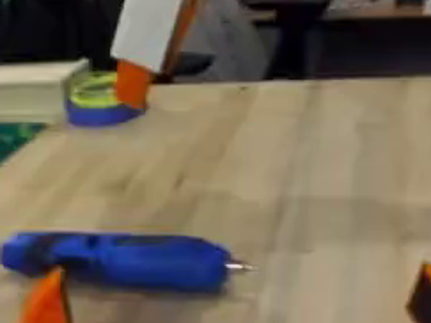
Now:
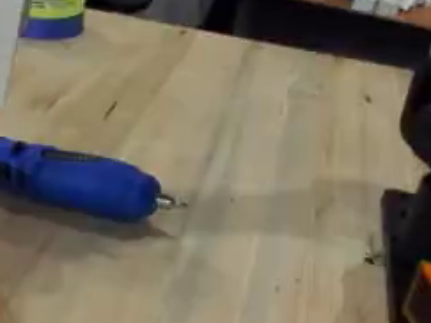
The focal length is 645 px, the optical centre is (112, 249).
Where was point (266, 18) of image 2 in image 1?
[338, 43]
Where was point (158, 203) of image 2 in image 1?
[230, 269]
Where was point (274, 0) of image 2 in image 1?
[341, 25]
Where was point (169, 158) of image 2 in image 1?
[240, 219]
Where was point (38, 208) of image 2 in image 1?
[117, 292]
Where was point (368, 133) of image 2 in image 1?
out of view
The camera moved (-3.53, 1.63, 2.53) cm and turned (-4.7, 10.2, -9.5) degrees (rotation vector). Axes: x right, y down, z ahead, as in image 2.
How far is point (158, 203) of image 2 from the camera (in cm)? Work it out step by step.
Match in image 1: (230, 269)
Lens distortion: small
Without the rotation = (230, 269) rotated by (4.7, -10.2, 9.5) degrees = (114, 226)
Shift in x = 114 - 158 = -44 px
Pixels from centre = 114 - 112 = 2 px
Depth = (focal length * move right - pixels from centre * move ahead) / shift = (645 * (-3.53) - 2 * 2.53) / (-44) = (-2276.85 - 5.06) / (-44) = -2281.91 / (-44) = 51.9 cm
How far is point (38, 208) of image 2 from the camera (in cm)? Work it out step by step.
Match in image 1: (117, 292)
Lens distortion: small
Without the rotation = (117, 292) rotated by (4.7, -10.2, 9.5) degrees = (-1, 230)
Shift in x = -1 - 38 = -39 px
Pixels from centre = -1 - 112 = -113 px
Depth = (focal length * move right - pixels from centre * move ahead) / shift = (645 * (-3.53) - (-113) * 2.53) / (-39) = (-2276.85 - (-285.89)) / (-39) = -1990.96 / (-39) = 51.1 cm
